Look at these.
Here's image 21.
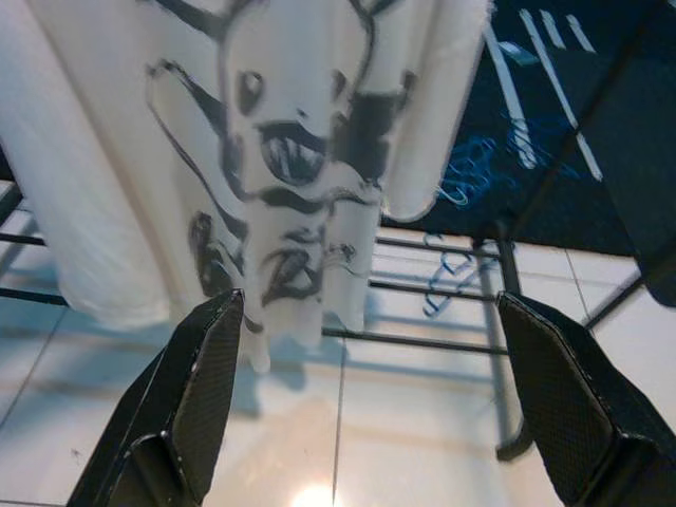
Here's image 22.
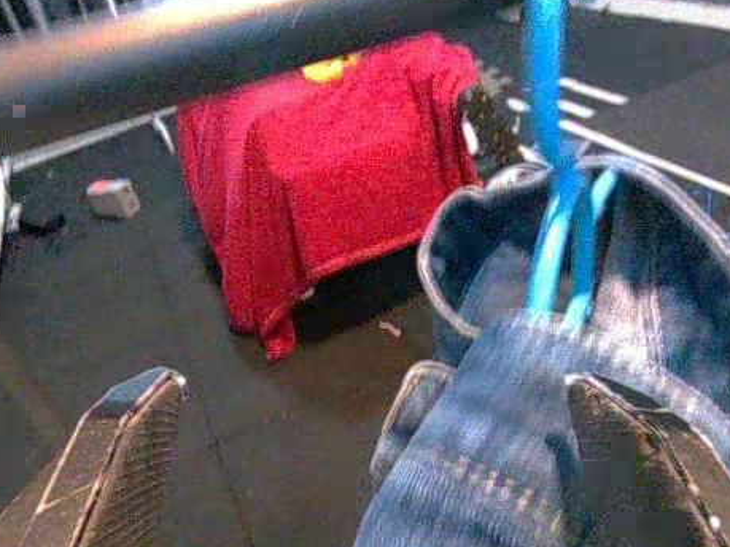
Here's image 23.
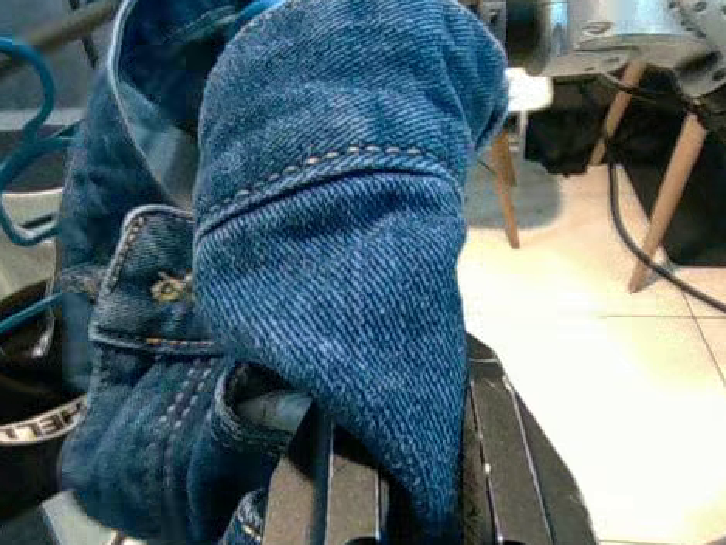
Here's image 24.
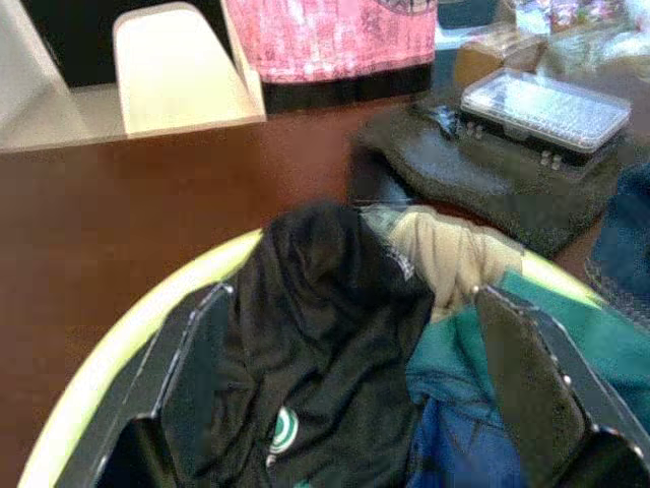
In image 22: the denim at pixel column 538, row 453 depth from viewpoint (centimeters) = 12.1
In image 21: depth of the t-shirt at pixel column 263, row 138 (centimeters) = 32.3
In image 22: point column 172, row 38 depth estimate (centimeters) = 11.6
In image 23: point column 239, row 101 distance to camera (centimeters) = 9.7
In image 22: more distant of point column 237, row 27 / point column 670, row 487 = point column 237, row 27
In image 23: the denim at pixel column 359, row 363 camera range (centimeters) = 7.4
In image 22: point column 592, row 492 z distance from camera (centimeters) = 10.3
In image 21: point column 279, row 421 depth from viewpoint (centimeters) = 77.1
